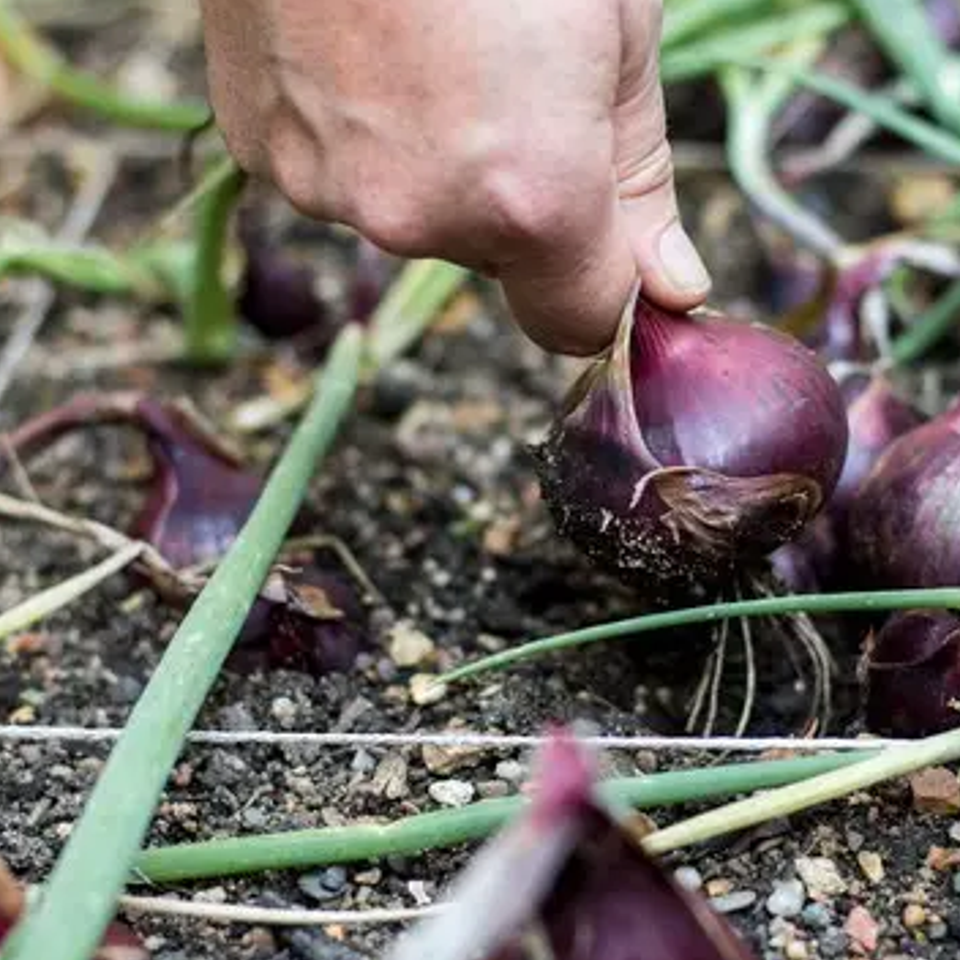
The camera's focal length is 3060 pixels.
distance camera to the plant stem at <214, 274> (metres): 0.67
